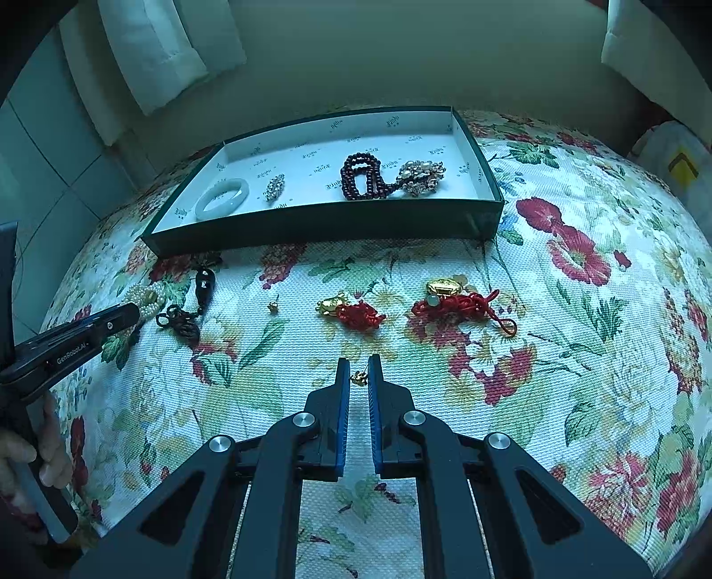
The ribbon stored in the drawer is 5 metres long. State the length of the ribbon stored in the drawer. The ribbon stored in the drawer is 5 metres long.
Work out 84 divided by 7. Twelve
camera to the small gold earring at [359, 379] distance pls
I need it in m. Use a full sentence. The scene depth at the small gold earring at [359, 379] is 0.140 m.
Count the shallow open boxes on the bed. One box
How far does the camera sit from the tiny gold stud at [273, 306] in m? Use a full sentence. The scene depth at the tiny gold stud at [273, 306] is 0.171 m.
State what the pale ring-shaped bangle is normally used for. It is normally worn around the wrist as jewelry.
For this image, is the camera closer to the point at [343, 260] or not, when compared with the point at [297, 370]? (yes/no) no
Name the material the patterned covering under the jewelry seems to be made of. Woven fabric
